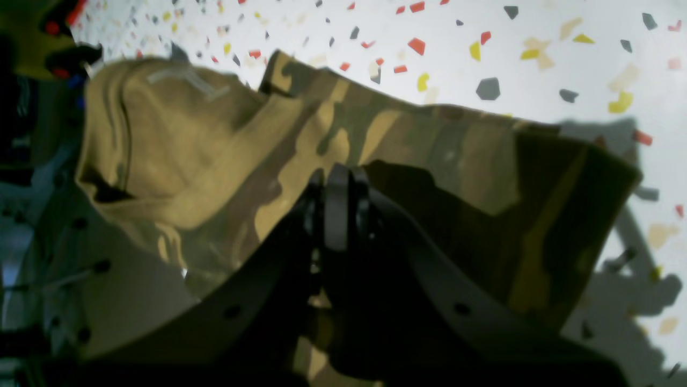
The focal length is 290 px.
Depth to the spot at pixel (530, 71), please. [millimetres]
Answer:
I'd say 175 millimetres.
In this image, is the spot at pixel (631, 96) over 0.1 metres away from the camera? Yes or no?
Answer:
Yes
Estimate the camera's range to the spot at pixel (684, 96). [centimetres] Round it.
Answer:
The spot at pixel (684, 96) sits about 14 centimetres away.
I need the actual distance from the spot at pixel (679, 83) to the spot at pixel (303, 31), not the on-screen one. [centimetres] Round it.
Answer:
I'd say 25 centimetres.
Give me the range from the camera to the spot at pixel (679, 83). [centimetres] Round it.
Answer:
The depth is 14 centimetres.
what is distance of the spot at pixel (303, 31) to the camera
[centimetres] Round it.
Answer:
Roughly 25 centimetres from the viewpoint.
